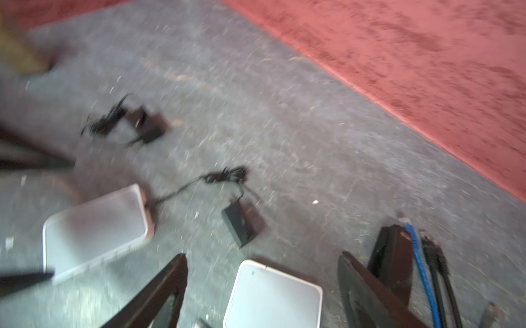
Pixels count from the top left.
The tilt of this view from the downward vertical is 29°.
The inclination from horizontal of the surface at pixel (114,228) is 1°.
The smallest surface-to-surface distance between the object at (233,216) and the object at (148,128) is 163 mm.
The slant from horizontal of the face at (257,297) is 1°.
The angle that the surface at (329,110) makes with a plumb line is 90°.
